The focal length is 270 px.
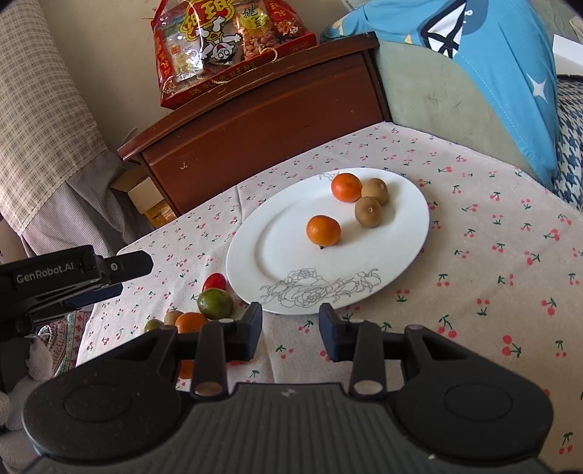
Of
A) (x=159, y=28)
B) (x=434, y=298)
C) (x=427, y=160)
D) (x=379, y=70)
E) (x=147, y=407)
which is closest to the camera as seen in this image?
(x=147, y=407)

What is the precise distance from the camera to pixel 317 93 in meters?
0.402

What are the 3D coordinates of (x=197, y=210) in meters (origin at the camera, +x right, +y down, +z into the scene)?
(-0.155, -0.059, 0.443)

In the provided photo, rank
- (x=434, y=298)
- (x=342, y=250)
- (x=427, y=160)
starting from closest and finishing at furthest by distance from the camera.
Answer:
(x=434, y=298) → (x=342, y=250) → (x=427, y=160)

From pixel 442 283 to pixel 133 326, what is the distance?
12.79 inches

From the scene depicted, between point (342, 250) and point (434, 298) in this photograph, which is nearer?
point (434, 298)

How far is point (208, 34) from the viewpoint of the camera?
0.447 metres

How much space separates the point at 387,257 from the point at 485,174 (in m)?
0.154

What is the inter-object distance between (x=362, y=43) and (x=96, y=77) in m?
0.818

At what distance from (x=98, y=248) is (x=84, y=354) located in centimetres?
34.3

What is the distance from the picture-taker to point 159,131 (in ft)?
1.280

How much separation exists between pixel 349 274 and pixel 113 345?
28.5cm

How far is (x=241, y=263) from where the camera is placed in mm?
267

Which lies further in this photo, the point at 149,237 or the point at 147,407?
the point at 149,237

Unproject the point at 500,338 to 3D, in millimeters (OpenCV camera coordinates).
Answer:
(130, 57, 121)

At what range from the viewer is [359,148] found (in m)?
0.384

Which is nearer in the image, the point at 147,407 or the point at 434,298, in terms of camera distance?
the point at 147,407

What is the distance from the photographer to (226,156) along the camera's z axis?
44.7cm

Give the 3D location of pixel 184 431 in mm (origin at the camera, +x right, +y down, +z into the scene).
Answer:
(-20, 37, 41)

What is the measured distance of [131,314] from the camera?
0.299m

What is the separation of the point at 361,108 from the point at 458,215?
305 mm

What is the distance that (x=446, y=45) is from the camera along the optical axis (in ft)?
0.641

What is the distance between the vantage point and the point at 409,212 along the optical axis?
8.88 inches
